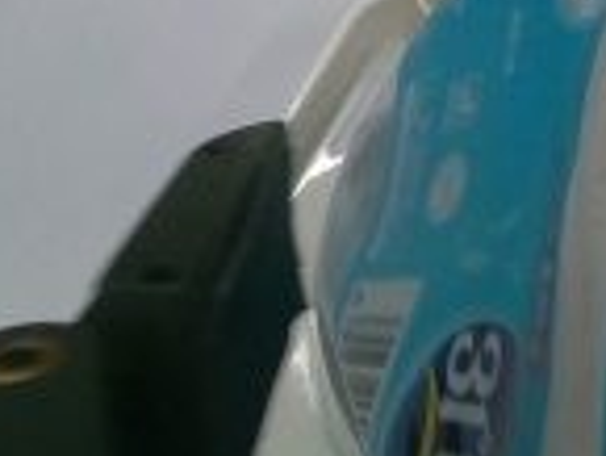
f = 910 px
Find which of the spot at 378,64 and the spot at 68,424 lies farther from the camera. -> The spot at 378,64
Camera-to-spot at 156,144 range? -> 32.6 cm
Give me the range from the camera to the spot at 198,102. -> 32.9 cm
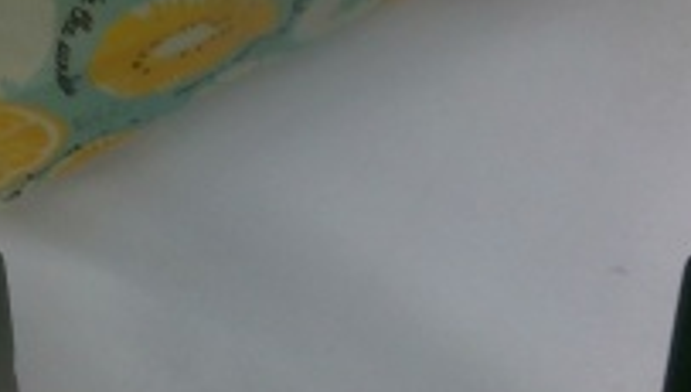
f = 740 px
Camera-to-spot at 553,373 range? -> 27.7 cm
Give me the range from the camera to the spot at 546,131. -> 27.1 cm
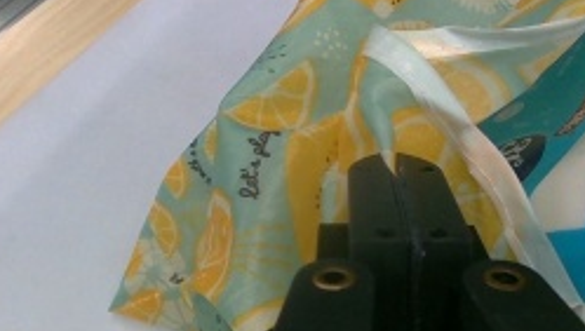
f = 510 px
Camera-to-spot at 522,52 range? -> 15.5 cm
Give me the range from the camera to the spot at 132,304. -> 29.4 cm
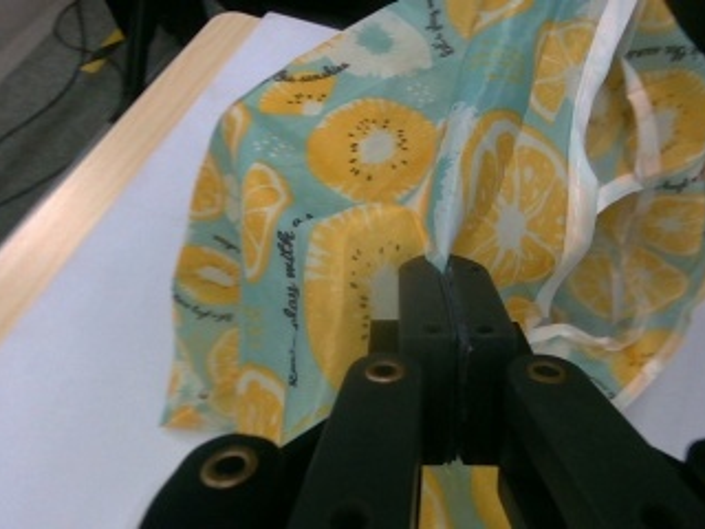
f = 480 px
Camera-to-spot at 60,261 range? -> 39.8 cm
Give me the range from the camera to the spot at 60,106. -> 135.5 cm
